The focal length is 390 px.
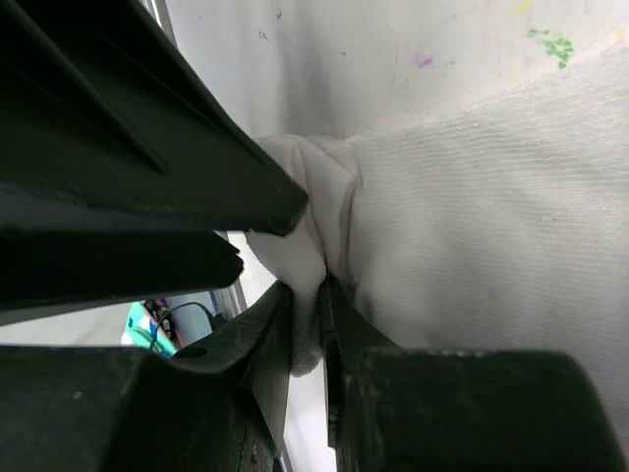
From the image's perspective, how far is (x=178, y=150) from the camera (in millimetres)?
82

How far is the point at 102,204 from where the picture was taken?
0.068 m

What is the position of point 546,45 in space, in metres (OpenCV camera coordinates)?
(0.039, -0.032, 0.066)

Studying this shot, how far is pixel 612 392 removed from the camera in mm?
76

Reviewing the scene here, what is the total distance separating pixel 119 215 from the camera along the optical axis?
0.071 m

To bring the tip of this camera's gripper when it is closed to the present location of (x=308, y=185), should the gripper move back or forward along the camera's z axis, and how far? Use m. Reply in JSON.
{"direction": "back", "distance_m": 0.019}

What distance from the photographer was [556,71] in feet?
0.216

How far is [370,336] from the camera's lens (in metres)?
0.086

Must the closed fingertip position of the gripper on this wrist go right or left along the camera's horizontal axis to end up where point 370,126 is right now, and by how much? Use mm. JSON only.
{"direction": "right", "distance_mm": 19}

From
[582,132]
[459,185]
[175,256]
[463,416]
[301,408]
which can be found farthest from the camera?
[301,408]

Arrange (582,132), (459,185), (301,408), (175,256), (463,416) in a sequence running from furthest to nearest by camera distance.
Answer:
(301,408) > (175,256) > (459,185) > (582,132) > (463,416)

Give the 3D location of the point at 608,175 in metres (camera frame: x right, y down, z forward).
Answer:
(0.049, -0.010, 0.065)

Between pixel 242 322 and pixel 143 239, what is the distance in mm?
48

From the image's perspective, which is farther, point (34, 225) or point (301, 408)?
point (301, 408)

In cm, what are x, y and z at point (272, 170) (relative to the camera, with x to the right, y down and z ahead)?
(-1.2, -1.6, 9.6)

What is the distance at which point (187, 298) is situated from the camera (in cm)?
51.4

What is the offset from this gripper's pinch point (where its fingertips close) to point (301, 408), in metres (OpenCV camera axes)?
(-0.009, 0.099, 0.110)

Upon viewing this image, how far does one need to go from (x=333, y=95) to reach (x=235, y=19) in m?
0.069

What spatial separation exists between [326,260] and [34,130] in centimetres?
9.7

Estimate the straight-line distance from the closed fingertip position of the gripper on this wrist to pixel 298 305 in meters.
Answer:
0.015

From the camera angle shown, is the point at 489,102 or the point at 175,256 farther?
the point at 175,256

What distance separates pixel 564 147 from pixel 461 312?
5.2 cm

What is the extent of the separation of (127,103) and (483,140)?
0.247 ft

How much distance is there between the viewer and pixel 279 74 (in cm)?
14.1

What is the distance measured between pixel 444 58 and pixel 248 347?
7.4 cm

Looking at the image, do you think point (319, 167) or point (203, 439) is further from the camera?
point (319, 167)

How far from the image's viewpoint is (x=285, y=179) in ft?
0.322
